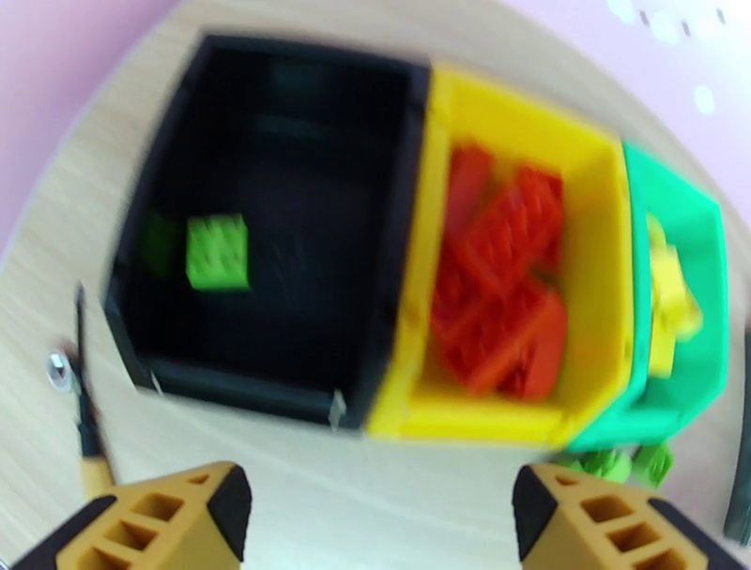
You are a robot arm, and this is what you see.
The horizontal offset in the image from the tool tip to the red bricks at (507, 281) is 62 mm right.
The approach depth from the fingertips to the red bricks at (507, 281) is about 114 mm.
